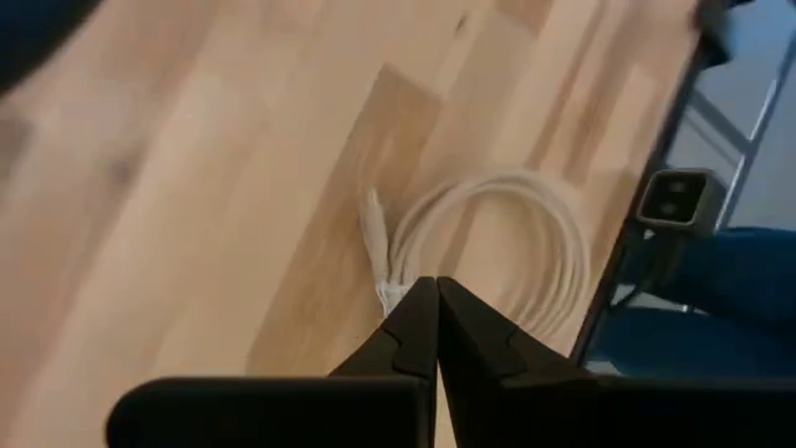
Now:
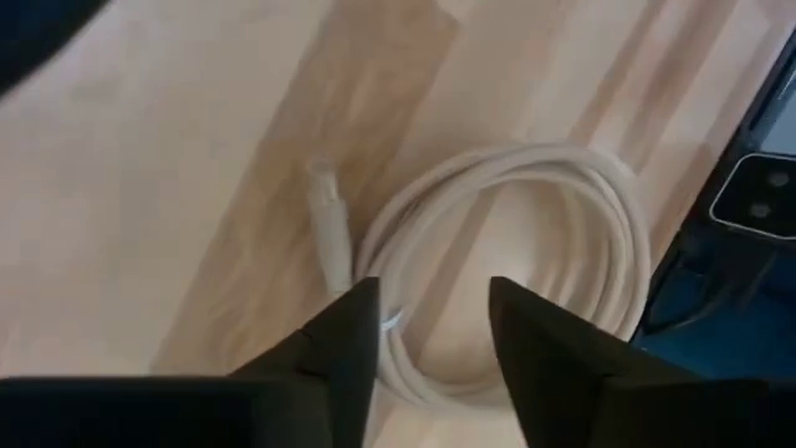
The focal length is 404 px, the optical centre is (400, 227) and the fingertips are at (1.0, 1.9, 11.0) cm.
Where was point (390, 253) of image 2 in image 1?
[411, 240]
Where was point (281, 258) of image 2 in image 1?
[343, 247]
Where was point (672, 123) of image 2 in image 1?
[597, 156]
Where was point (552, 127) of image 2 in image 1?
[510, 157]
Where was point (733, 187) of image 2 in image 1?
[649, 195]
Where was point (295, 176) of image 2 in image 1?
[350, 196]
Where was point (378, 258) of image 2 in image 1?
[404, 244]
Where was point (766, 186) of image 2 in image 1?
[670, 191]
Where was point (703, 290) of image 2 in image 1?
[639, 276]
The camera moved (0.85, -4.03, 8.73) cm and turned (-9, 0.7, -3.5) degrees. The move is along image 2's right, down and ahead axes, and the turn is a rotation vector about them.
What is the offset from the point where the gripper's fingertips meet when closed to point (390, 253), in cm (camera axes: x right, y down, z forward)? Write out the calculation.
In image 1: (411, 240)
Lens distortion: small
Corrected for the turn = (411, 240) rotated by (9, -0.7, 3.5) degrees = (407, 177)
Parallax in y = 177 - 253 = -76 px
Pixels from centre = 177 - 227 = -50 px
Depth = (focal length * move down - pixels from centre * move ahead) / parallax = (404 * (-4.03) - (-50) * 8.73) / (-76) = (-1628.12 - (-436.5)) / (-76) = -1191.62 / (-76) = 15.7 cm
Right of the camera = (x - centre x) * depth / focal length = (390 - 400) * 15.7 / 404 = -0.4 cm
Down from the camera = (y - centre y) * depth / focal length = (253 - 227) * 15.7 / 404 = 1.0 cm
From the fingertips = (right, down, depth) - fingertips = (-0.4, 1.0, 15.7) - (1.0, 1.9, 11.0) = (-1.4, -0.9, 4.7) cm
Would the fingertips close on that exact spot? no
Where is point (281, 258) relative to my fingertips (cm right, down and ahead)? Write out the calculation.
In image 1: (343, 247)
Lens distortion: small
Corrected for the turn = (343, 247) rotated by (9, -0.7, 3.5) degrees = (338, 180)
Parallax in y = 180 - 258 = -78 px
Pixels from centre = 180 - 227 = -47 px
Depth = (focal length * move down - pixels from centre * move ahead) / parallax = (404 * (-4.03) - (-47) * 8.73) / (-78) = (-1628.12 - (-410.31)) / (-78) = -1217.81 / (-78) = 15.6 cm
Right of the camera = (x - centre x) * depth / focal length = (281 - 400) * 15.6 / 404 = -4.6 cm
Down from the camera = (y - centre y) * depth / focal length = (258 - 227) * 15.6 / 404 = 1.2 cm
From the fingertips = (right, down, depth) - fingertips = (-4.6, 1.2, 15.6) - (1.0, 1.9, 11.0) = (-5.6, -0.7, 4.6) cm
Would the fingertips close on that exact spot? no
